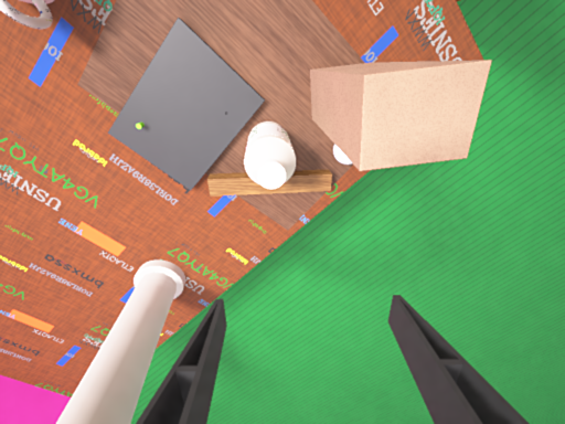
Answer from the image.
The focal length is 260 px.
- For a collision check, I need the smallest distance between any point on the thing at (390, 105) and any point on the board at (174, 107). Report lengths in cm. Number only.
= 6.6
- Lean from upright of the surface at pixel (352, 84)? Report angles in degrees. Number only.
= 0
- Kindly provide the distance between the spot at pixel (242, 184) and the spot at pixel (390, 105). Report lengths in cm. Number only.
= 26.9
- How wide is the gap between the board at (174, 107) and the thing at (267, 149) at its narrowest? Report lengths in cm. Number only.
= 1.3
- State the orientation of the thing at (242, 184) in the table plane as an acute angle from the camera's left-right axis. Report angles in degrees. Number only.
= 1
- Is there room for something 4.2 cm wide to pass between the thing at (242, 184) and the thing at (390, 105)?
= Yes.
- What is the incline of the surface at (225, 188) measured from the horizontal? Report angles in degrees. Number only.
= 0
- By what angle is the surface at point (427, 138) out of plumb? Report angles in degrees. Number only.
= 90
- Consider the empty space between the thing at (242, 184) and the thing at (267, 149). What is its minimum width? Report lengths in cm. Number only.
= 1.5
